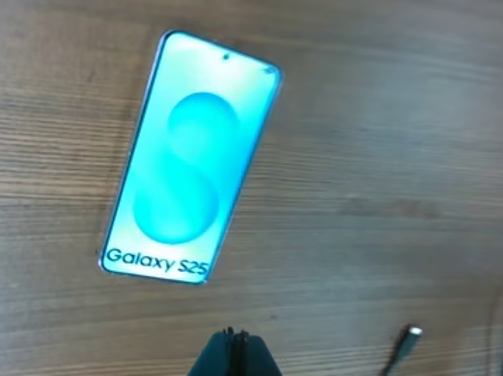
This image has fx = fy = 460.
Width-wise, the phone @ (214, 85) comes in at 7 centimetres.
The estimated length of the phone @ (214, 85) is 14 centimetres.
